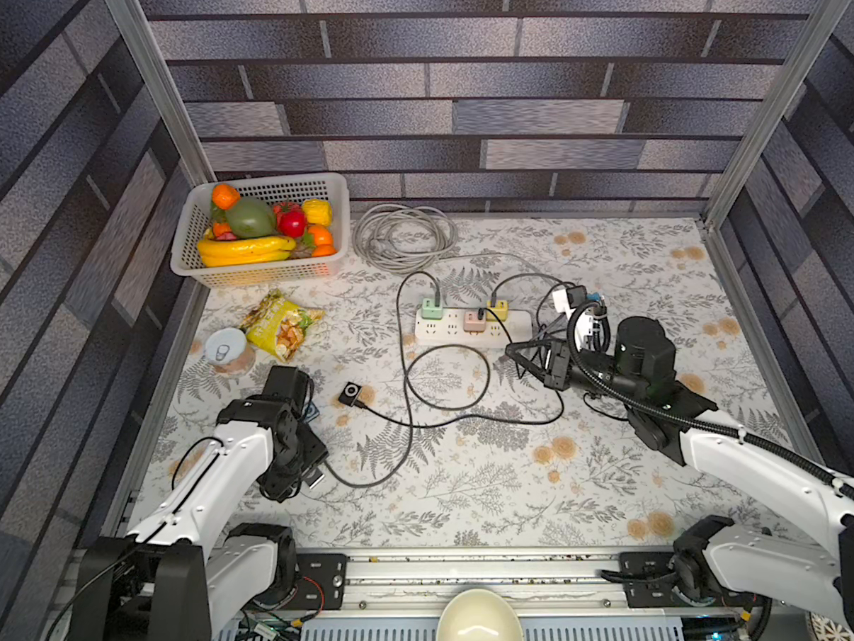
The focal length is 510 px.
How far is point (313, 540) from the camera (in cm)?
79.5
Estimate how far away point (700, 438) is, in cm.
57.0
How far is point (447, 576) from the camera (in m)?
0.77
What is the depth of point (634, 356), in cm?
63.1
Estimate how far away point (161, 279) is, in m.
1.02
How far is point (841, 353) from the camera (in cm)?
87.0
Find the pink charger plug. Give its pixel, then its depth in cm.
(474, 326), 98.7 cm
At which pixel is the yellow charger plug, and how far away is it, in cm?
(501, 308), 98.3 cm
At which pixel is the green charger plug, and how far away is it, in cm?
(430, 312), 98.9 cm
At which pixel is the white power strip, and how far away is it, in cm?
(450, 328), 100.2 cm
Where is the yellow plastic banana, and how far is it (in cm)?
(217, 251), 106.5 cm
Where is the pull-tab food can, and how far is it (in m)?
(228, 351), 0.939 m
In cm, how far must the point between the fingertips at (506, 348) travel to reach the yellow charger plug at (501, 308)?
21.6
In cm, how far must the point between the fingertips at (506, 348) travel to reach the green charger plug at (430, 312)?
25.1
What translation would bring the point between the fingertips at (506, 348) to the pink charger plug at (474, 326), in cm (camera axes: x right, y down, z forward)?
-3.6, -0.8, 21.5
